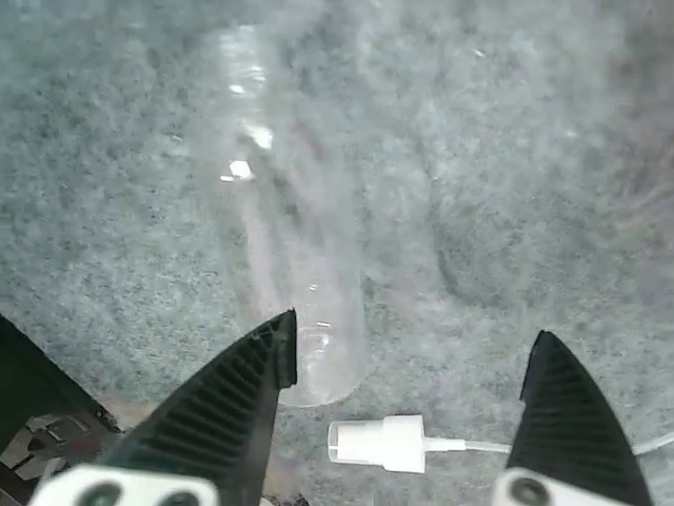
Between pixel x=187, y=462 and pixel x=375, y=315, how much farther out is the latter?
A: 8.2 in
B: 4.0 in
B: 4.0 in
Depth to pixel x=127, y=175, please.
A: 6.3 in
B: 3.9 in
A: 6.3 in
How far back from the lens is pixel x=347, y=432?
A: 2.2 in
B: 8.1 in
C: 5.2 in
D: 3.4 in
B: 8.1 in
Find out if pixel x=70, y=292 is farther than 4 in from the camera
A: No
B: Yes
B: Yes
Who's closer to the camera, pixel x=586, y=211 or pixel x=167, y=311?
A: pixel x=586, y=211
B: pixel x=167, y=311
A: pixel x=586, y=211
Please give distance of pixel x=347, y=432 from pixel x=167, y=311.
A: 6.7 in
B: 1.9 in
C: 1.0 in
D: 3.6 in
D: 3.6 in
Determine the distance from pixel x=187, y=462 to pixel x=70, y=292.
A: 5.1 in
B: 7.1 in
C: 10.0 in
A: 5.1 in
